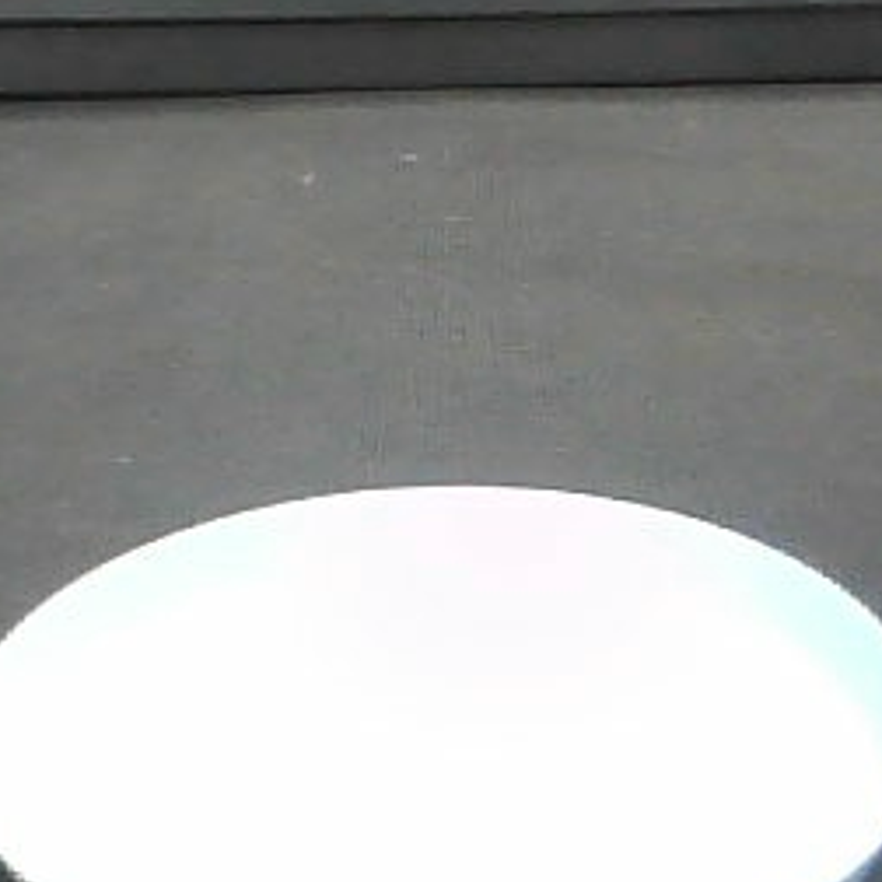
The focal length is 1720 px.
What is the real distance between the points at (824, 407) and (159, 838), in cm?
28.4
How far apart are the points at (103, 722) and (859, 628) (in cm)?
15.8
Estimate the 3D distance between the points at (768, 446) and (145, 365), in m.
0.213
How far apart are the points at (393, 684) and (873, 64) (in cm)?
74.7
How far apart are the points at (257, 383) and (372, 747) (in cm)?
24.2
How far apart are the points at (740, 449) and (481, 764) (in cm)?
20.0
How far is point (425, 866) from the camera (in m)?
0.310
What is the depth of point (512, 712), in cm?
35.7
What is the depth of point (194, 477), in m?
0.491
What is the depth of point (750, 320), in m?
0.616
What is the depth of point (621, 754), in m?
0.344
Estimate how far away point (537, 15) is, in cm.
99.1
